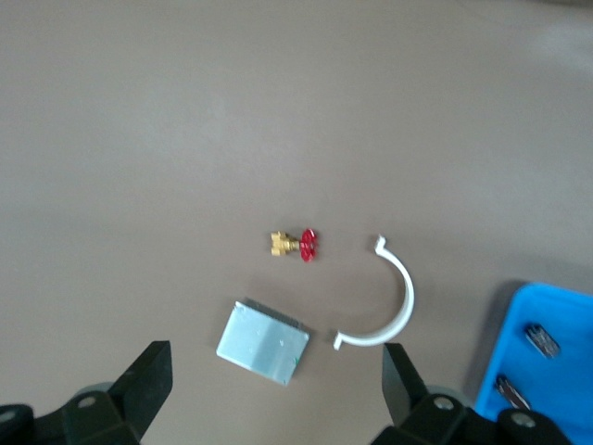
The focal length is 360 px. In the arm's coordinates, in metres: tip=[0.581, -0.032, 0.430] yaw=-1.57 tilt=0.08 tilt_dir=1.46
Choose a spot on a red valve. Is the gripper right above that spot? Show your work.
Red valve: at (308, 243)
Going straight down, the gripper lands at: (314, 245)
Offset right in the image ≈ -0.009 m
Offset up in the image ≈ 0.005 m
Image right, in the arm's axes = (cos(yaw), sin(yaw)) = (cos(-1.57), sin(-1.57)) = (0.001, -1.000)
Image up, in the arm's axes = (-sin(yaw), cos(yaw)) = (1.000, 0.001)
Move = offset right · image right + offset up · image up = -0.009 · (0.001, -1.000) + 0.005 · (1.000, 0.001) = (0.005, 0.009) m
Target = tip + move = (0.581, -0.032) + (0.005, 0.009) = (0.586, -0.023) m
Distance to move = √(0.005² + 0.009²) = 0.010 m
Lined up (within 0.02 m)? 0.010 < 0.02, so yes
